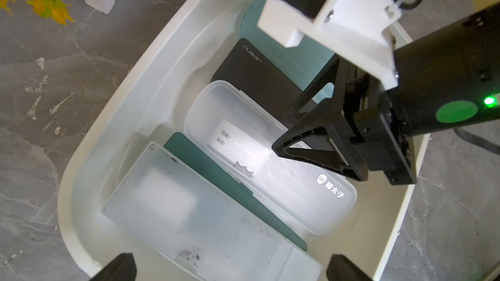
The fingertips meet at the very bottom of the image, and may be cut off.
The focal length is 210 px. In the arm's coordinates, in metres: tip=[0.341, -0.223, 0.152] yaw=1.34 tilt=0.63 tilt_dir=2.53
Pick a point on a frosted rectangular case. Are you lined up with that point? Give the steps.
Frosted rectangular case: at (202, 235)
Spot straight below the gripper: (200, 220)
Offset right in the picture ≈ 0.002 m
Offset up in the picture ≈ -0.013 m
Picture right, in the arm's axes = (cos(yaw), sin(yaw)) = (cos(1.34), sin(1.34)) = (0.229, 0.973)
Picture up, in the arm's axes = (-sin(yaw), cos(yaw)) = (-0.973, 0.229)
Move = offset right · picture right + offset up · picture up = 0.002 · (0.229, 0.973) + (-0.013) · (-0.973, 0.229) = (0.013, -0.001) m
Target = tip + move = (0.341, -0.223) + (0.013, -0.001) = (0.354, -0.224) m
Distance to move = √(0.013² + (-0.001)²) = 0.013 m
Lined up (within 0.02 m)? 0.013 < 0.02, so yes
